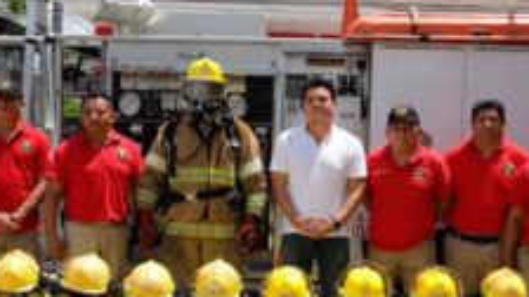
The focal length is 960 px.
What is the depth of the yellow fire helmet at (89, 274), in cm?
492.6
